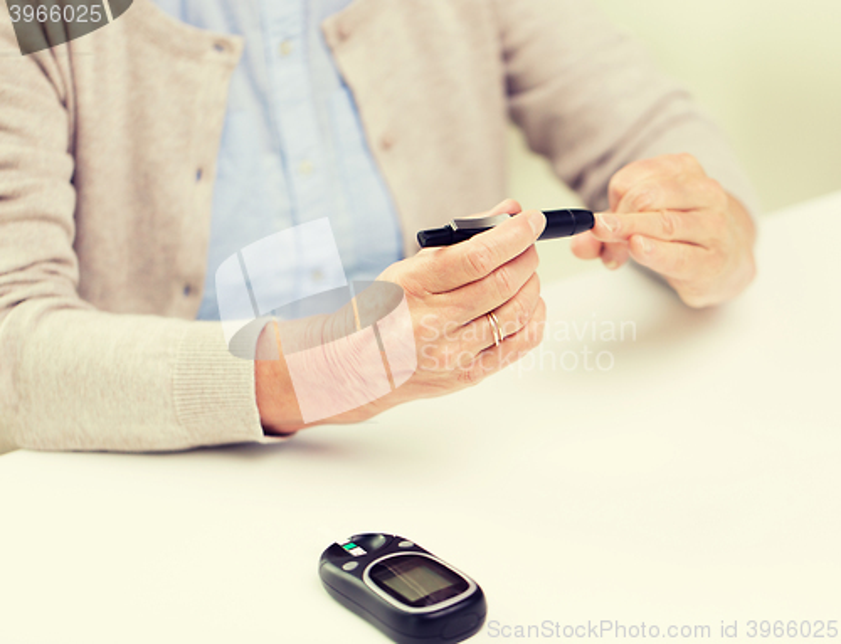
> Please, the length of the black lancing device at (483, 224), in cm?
Around 10.5 cm.
